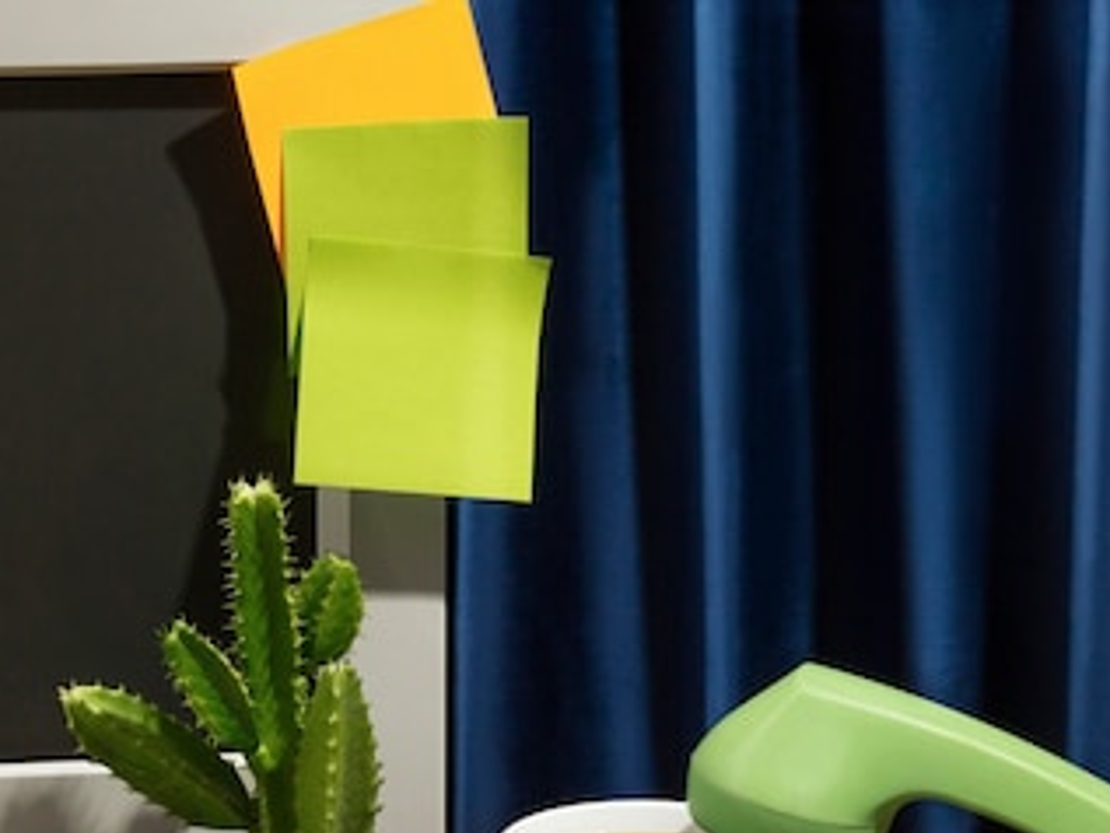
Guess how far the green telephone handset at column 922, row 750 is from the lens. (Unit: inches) Around 52.9 inches.
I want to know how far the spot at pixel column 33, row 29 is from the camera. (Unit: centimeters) Somewhere near 132.8 centimeters.
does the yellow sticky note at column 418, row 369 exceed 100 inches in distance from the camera Nope.
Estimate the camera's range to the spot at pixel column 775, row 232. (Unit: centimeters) I'd estimate 167.7 centimeters.
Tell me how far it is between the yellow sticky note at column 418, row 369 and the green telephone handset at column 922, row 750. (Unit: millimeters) About 193 millimeters, straight-line.
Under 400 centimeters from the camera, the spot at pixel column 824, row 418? Yep.
